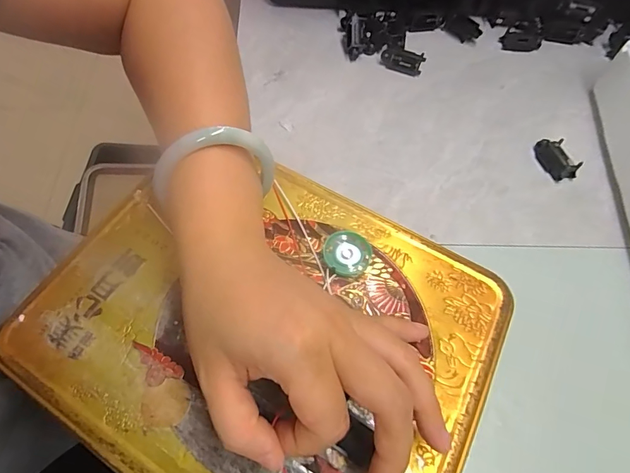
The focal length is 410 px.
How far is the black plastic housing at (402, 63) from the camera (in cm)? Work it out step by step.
Endpoints: (380, 54), (421, 67)
Physical size ≈ 3.7 cm
Apparent size = √((421 - 380)² + (67 - 54)²) = 43 px
Distance = focal length · physical size / apparent size = 410 · 3.7 / 43 = 35.3 cm
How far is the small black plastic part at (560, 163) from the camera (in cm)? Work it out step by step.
Endpoints: (539, 140), (573, 179)
Physical size ≈ 3.8 cm
Apparent size = √((573 - 539)² + (179 - 140)²) = 52 px
Distance = focal length · physical size / apparent size = 410 · 3.8 / 52 = 30.0 cm
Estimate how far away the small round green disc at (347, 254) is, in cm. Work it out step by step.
Endpoints: (321, 253), (372, 253)
Physical size ≈ 3.0 cm
Apparent size = 372 - 321 = 51 px
Distance = focal length · physical size / apparent size = 410 · 3.0 / 51 = 24.1 cm
